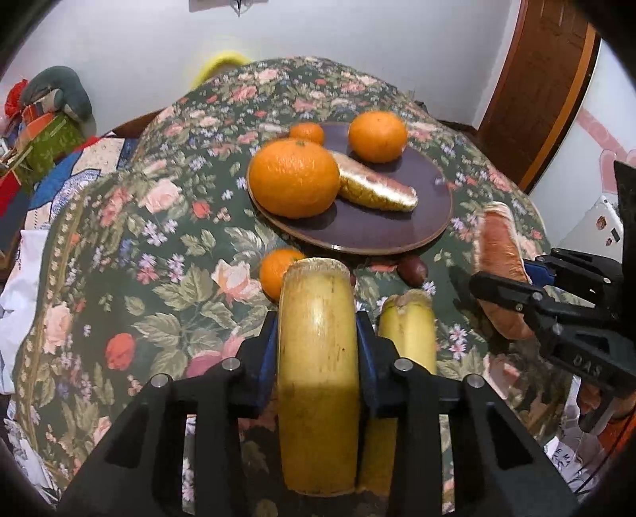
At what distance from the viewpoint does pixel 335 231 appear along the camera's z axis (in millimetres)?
185

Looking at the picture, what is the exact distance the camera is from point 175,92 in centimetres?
96.4

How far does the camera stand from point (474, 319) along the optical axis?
14.6 centimetres

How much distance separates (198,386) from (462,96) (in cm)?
237.2

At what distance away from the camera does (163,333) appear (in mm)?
122

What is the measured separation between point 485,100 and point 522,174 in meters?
0.757

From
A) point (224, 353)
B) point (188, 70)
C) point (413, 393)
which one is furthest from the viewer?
point (188, 70)

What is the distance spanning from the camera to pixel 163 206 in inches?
7.23

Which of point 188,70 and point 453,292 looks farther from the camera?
point 188,70

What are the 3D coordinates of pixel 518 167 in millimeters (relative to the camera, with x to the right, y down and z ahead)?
(1639, -727, 1402)

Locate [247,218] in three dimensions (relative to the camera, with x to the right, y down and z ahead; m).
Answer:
(-0.056, -0.029, 0.185)

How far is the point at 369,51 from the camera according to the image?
3.598 feet

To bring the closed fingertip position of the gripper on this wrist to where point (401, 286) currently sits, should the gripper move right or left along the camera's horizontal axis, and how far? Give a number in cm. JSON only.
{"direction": "right", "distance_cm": 5.7}

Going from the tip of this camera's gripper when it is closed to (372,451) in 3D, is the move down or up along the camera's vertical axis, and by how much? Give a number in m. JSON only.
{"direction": "down", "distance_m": 0.040}

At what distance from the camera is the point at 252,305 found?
0.144 metres

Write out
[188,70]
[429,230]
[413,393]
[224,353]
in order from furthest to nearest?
[188,70] > [429,230] > [224,353] > [413,393]

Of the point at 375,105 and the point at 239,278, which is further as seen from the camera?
the point at 375,105

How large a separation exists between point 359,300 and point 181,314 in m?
0.114

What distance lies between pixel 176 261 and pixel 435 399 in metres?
0.173

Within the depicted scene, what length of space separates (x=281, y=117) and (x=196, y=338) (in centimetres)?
38.4

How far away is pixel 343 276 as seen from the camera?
109 mm

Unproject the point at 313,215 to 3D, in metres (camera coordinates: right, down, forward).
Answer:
(-0.004, -0.029, 0.174)

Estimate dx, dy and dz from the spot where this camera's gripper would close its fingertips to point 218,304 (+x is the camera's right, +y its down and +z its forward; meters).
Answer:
(-0.062, -0.005, 0.011)

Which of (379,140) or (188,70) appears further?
(188,70)

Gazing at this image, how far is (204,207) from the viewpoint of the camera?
0.624ft

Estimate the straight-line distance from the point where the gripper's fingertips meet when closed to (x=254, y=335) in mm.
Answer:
39

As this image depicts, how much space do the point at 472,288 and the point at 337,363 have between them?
0.105 m
